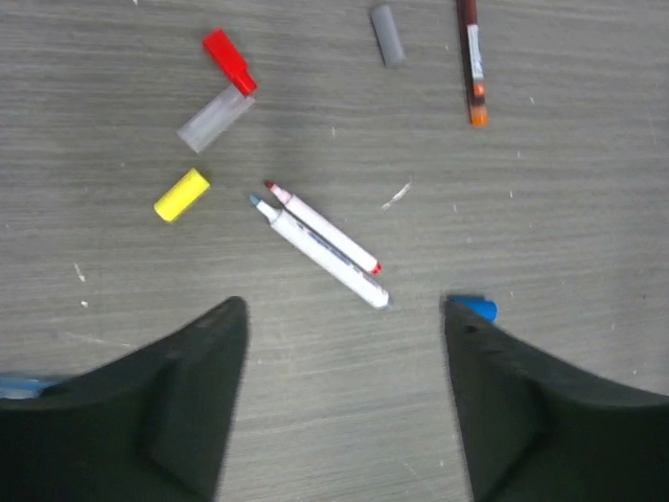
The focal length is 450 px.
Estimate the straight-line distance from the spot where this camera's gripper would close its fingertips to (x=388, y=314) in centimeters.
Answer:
15.4

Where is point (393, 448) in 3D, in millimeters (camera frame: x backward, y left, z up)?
(-319, -42, -141)

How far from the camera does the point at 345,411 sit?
0.304 meters

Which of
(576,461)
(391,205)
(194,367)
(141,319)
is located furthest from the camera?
(391,205)

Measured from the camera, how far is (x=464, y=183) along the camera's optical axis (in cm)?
29.3

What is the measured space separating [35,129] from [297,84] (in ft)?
0.448

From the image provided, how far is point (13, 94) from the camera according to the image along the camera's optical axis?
0.743 feet

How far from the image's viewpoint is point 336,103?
263 millimetres

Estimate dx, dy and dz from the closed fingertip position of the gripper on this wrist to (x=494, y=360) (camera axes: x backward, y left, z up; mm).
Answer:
(56, -31, -4)

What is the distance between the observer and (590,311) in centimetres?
33.8

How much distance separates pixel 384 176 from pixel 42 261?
19.6 centimetres

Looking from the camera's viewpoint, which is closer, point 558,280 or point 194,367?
point 194,367

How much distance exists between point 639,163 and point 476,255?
146 millimetres

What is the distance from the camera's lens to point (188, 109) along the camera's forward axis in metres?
0.246

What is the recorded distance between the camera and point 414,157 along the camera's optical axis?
0.922 feet

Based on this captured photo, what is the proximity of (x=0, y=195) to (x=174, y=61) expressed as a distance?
111 millimetres

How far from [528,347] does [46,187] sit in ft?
0.798

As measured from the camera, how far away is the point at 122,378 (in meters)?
0.082

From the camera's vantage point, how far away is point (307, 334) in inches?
11.31

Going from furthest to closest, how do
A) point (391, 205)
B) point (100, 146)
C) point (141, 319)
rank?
point (391, 205), point (141, 319), point (100, 146)

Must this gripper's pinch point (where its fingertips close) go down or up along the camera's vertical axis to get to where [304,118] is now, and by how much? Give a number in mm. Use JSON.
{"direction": "up", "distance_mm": 95}

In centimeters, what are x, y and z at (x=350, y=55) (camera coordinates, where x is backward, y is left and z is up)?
(-26.0, -1.0, 11.2)

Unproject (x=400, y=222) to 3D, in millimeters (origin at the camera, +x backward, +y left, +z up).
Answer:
(-288, -43, 18)

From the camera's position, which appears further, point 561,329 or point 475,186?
point 561,329

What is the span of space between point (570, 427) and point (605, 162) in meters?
0.313

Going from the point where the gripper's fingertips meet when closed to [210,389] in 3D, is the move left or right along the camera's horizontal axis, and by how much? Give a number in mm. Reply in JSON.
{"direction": "left", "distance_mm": 33}

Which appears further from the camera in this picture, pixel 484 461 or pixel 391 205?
pixel 391 205
